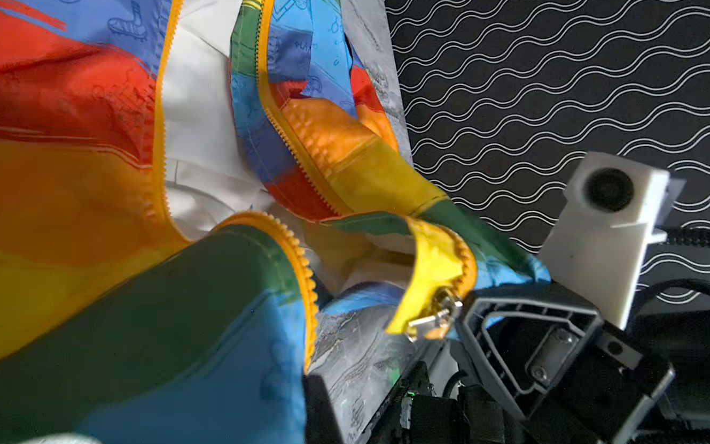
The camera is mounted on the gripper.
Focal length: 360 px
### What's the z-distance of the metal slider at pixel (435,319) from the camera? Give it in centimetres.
Roughly 16.8 cm.

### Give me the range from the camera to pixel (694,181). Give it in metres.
Approximately 0.576 m.

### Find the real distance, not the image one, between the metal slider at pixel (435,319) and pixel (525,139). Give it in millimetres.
Roughly 586 mm in a straight line.

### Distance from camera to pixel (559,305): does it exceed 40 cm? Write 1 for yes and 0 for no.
0

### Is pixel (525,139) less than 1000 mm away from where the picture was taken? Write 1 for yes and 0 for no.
1

